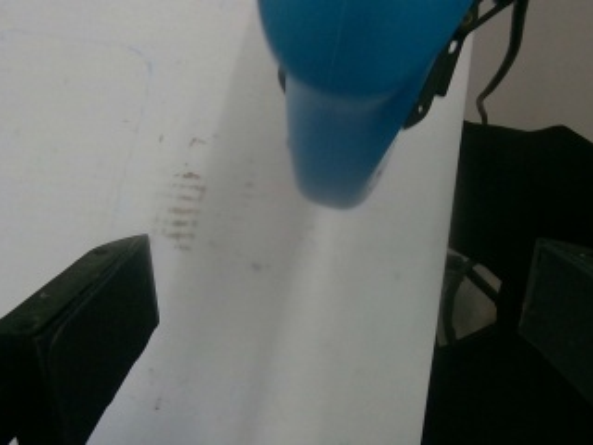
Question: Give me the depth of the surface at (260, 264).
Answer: Roughly 35.6cm

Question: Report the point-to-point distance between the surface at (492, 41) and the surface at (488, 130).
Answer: Roughly 93.3cm

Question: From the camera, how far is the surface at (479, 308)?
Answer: Roughly 103.5cm

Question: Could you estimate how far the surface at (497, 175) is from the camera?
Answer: Roughly 50.0cm

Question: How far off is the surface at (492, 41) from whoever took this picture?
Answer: Roughly 126.8cm

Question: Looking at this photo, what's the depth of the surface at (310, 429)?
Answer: Roughly 33.3cm

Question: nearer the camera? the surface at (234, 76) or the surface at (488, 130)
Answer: The surface at (234, 76)

